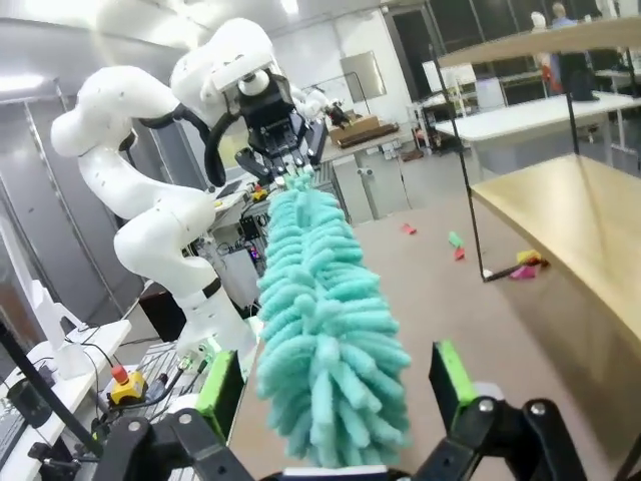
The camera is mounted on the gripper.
Distance of point (429,299) from the lens (feet)?

around 1.8 feet

How far does point (419,19) lie from the point of view of this shot (feet)?

around 16.9 feet

need distance point (419,19) to point (64,298)
[feet]

around 21.3 feet

Point (466,34) or point (270,434), which one's closer?

point (270,434)

How do point (180,49) and point (297,35) compare, which is closer to the camera?

point (180,49)

Depth of point (64,298) from the viewer (feet)?

around 9.5 feet

What is the direct line distance between point (297,35) and point (429,299) (feet)?

around 18.6 feet

